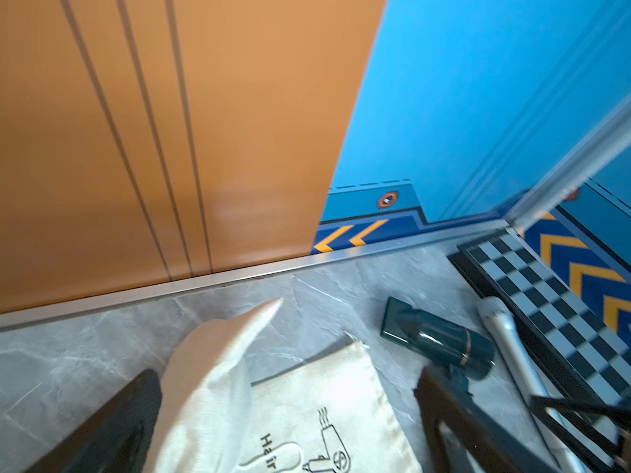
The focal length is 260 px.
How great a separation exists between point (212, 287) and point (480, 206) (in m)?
0.636

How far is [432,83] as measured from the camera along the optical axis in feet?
1.179

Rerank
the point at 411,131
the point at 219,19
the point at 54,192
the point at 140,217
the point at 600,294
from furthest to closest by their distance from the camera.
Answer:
1. the point at 600,294
2. the point at 411,131
3. the point at 140,217
4. the point at 54,192
5. the point at 219,19

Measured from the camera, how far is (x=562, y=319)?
0.532 metres

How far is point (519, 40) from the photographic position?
36.0 cm

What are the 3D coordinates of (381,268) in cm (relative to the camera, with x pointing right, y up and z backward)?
(13.2, -6.1, -56.1)

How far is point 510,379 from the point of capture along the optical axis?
18.92 inches

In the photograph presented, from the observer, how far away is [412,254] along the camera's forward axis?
1.979ft

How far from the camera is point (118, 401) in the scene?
0.072m

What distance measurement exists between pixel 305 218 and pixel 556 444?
1.551 feet

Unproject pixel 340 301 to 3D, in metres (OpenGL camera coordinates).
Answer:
(0.042, -0.112, -0.494)

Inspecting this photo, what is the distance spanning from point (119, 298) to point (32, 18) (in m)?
0.363

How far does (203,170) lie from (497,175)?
23.21 inches

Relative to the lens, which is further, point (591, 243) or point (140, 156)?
point (591, 243)

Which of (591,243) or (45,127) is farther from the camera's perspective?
(591,243)

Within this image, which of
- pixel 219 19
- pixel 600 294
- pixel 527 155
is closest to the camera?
pixel 219 19

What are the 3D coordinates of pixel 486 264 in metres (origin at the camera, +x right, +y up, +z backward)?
(0.341, -0.053, -0.576)

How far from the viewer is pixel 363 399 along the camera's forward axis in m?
0.399

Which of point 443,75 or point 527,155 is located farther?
point 527,155

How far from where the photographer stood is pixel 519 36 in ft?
1.168

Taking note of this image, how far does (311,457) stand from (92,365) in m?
0.323

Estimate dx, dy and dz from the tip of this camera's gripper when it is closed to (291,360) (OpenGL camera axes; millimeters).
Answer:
(-31, -133, -319)

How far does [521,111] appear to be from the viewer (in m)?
0.468

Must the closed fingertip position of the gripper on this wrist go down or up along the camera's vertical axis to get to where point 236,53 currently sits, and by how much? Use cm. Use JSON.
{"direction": "up", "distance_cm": 21.3}

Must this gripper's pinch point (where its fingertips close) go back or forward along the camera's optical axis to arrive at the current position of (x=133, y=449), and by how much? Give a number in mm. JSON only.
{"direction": "back", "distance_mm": 18}

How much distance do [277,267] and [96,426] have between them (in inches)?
17.84

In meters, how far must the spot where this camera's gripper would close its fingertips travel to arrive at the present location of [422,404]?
0.046
